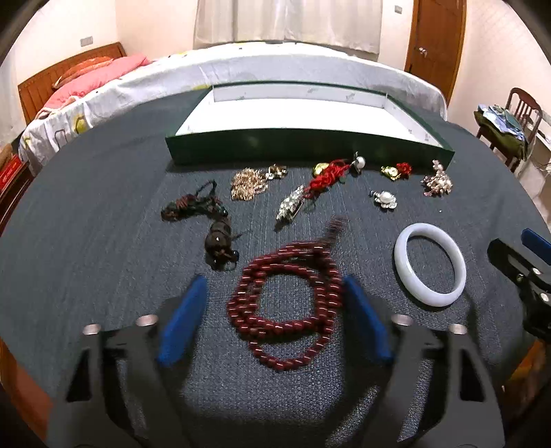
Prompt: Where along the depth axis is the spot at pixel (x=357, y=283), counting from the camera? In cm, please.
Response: Around 10.1 cm.

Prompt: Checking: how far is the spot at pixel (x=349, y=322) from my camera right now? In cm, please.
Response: Around 10.5 cm.

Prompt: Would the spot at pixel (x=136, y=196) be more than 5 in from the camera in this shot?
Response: Yes.

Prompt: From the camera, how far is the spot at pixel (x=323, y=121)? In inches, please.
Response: Around 10.5 in.

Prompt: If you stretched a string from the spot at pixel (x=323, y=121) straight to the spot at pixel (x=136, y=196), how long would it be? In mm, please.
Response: Around 248 mm.

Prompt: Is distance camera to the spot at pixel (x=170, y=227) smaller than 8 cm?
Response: No.

